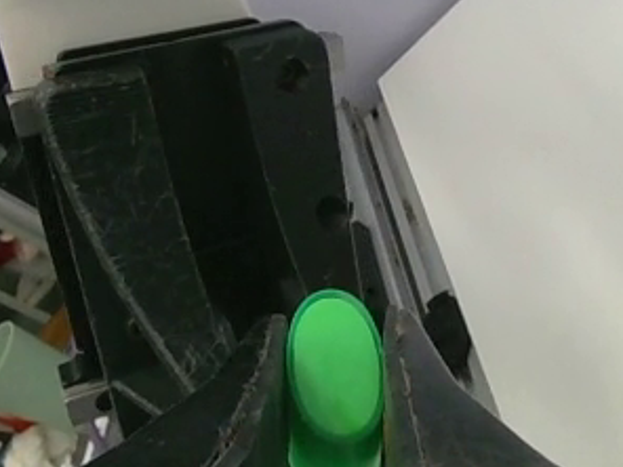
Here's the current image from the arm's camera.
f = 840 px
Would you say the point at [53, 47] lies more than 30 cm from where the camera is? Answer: no
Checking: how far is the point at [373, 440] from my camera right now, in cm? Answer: 13.1 cm
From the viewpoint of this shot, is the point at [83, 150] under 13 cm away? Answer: no
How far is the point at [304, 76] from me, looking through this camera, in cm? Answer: 19.2 cm
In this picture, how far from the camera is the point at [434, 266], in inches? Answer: 23.9 in
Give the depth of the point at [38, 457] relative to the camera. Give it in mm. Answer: 837 mm
